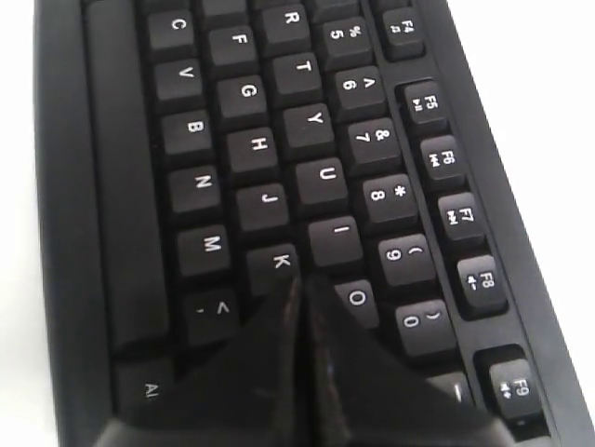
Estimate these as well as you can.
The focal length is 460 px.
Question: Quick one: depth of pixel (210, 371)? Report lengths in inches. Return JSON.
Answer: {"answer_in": 2.8}

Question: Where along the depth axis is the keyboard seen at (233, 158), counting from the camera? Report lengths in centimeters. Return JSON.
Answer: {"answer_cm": 14.1}

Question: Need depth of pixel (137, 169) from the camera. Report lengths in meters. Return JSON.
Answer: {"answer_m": 0.141}

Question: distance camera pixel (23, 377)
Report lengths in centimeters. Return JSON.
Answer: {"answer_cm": 13.8}

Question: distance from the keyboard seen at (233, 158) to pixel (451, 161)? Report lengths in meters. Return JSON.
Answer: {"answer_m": 0.067}

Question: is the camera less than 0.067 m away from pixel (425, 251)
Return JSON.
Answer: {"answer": false}

